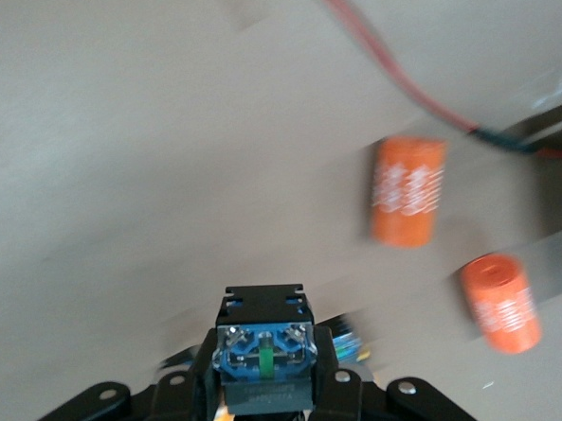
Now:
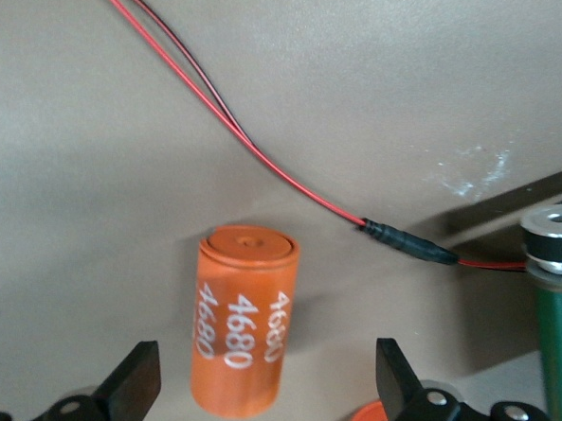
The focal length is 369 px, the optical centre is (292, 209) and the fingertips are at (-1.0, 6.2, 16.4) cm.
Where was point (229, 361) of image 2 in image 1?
[403, 212]
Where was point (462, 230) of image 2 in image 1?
[540, 130]
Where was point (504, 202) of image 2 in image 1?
out of view
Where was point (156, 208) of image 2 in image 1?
[349, 128]
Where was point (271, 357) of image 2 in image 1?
[426, 210]
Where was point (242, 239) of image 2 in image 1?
[407, 140]
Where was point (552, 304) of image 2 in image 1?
out of view
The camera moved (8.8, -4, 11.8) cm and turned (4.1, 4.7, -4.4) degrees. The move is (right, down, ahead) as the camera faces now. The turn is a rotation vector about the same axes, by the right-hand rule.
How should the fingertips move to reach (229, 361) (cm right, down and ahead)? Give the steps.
In image 1: (403, 212)
Lens distortion: small
With the camera's turn undone = (403, 212) rotated by (-4.1, -4.7, 4.4) degrees = (370, 245)
Parallax in x = 370 - 229 = 141 px
Pixels from centre = 370 - 292 = 78 px
Depth = (focal length * move right - pixels from centre * move ahead) / parallax = (369 * 8.8 - 78 * 11.8) / 141 = (3247.2 - 920.4) / 141 = 2326.8 / 141 = 16.5 cm
Right of the camera = (x - centre x) * depth / focal length = (229 - 292) * 16.5 / 369 = -2.8 cm
Down from the camera = (y - centre y) * depth / focal length = (361 - 209) * 16.5 / 369 = 6.8 cm
Offset = (right, down, depth) - fingertips = (-2.8, 6.8, 16.5) - (-1.0, 6.2, 16.4) = (-1.8, 0.6, 0.1) cm
Between the fingers? yes
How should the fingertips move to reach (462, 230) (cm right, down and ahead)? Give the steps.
In image 1: (540, 130)
Lens distortion: small
With the camera's turn undone = (540, 130) rotated by (-4.1, -4.7, 4.4) degrees = (500, 177)
Parallax in y = 177 - 230 = -53 px
Pixels from centre = 177 - 209 = -32 px
Depth = (focal length * move down - pixels from centre * move ahead) / parallax = (369 * (-4) - (-32) * 11.8) / (-53) = (-1476 - (-377.6)) / (-53) = -1098.4 / (-53) = 20.7 cm
Right of the camera = (x - centre x) * depth / focal length = (462 - 292) * 20.7 / 369 = 9.5 cm
Down from the camera = (y - centre y) * depth / focal length = (230 - 209) * 20.7 / 369 = 1.2 cm
Offset = (right, down, depth) - fingertips = (9.5, 1.2, 20.7) - (-1.0, 6.2, 16.4) = (10.5, -5.0, 4.3) cm
Between the fingers? no
